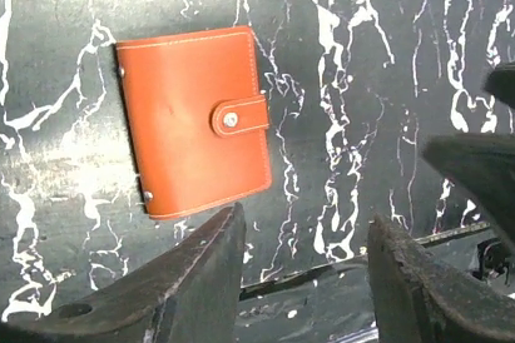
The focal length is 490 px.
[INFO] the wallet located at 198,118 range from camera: 11.2 inches
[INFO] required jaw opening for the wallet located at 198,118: 3.2 inches
